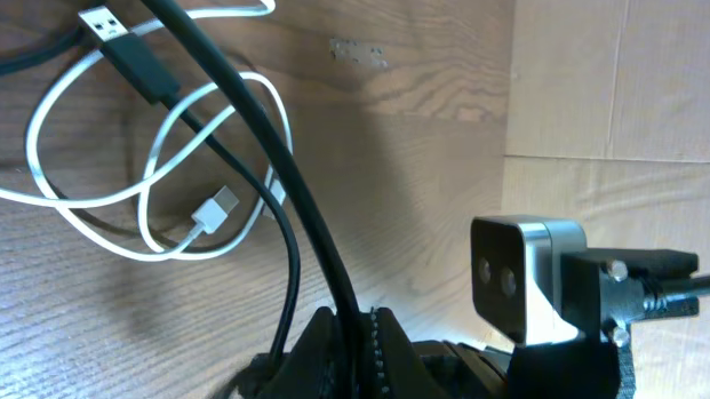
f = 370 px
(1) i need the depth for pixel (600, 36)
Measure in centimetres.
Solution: 60.6
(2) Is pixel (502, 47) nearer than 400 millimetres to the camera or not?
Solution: no
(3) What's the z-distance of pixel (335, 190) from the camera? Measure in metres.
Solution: 0.292
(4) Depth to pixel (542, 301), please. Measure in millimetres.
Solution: 120
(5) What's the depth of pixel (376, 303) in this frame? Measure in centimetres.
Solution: 36.8
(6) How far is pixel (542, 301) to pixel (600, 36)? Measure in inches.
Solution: 26.3
